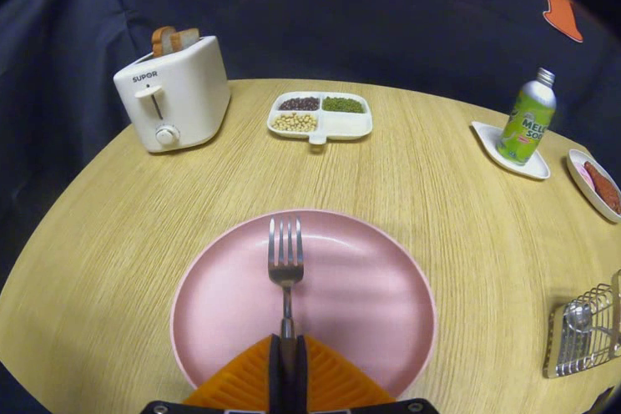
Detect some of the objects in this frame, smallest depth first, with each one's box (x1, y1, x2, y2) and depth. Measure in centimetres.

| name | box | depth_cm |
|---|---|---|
| pink plate | [171, 210, 437, 397] | 21.7 |
| white toaster | [114, 36, 230, 153] | 29.7 |
| white divided tray | [267, 91, 372, 145] | 37.4 |

